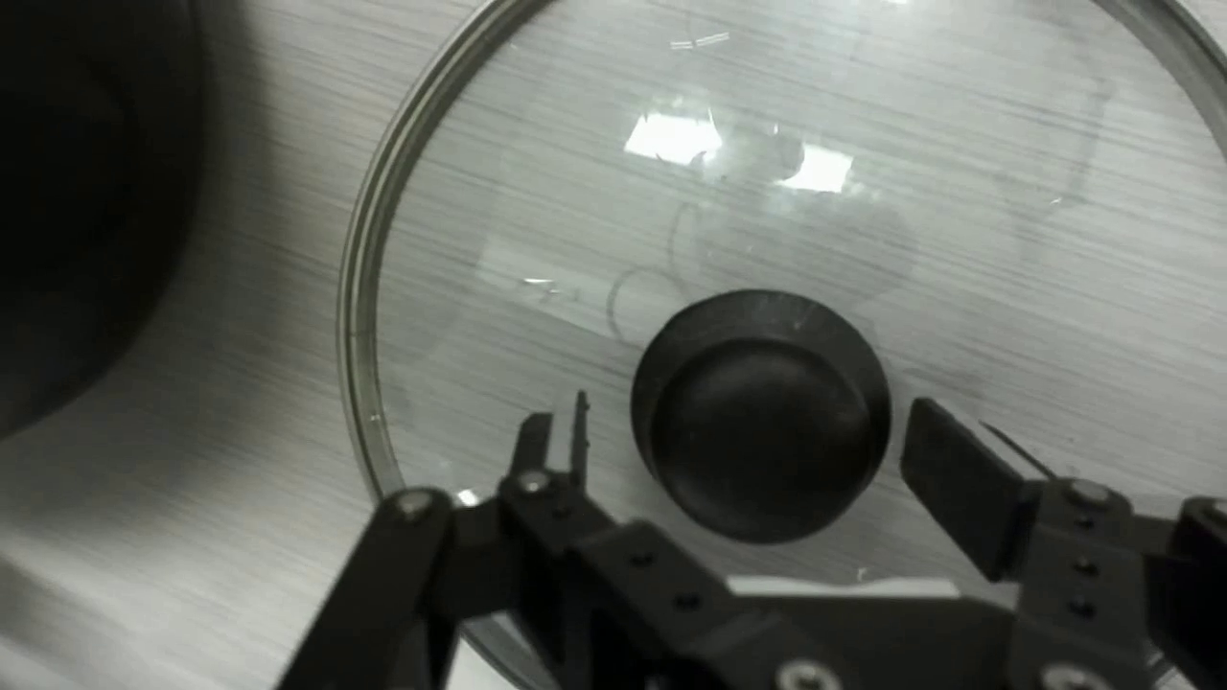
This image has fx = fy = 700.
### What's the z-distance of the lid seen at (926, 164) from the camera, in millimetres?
176 mm

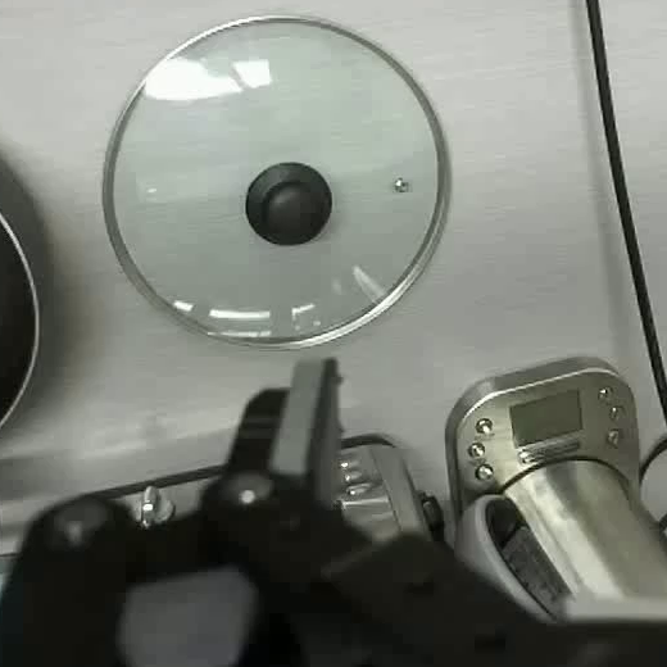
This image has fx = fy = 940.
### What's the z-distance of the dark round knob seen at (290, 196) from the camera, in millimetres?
641 mm

